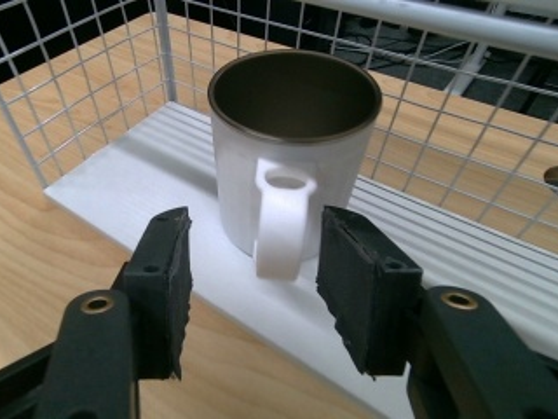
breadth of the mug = 79 mm
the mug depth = 242 mm
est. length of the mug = 125 mm
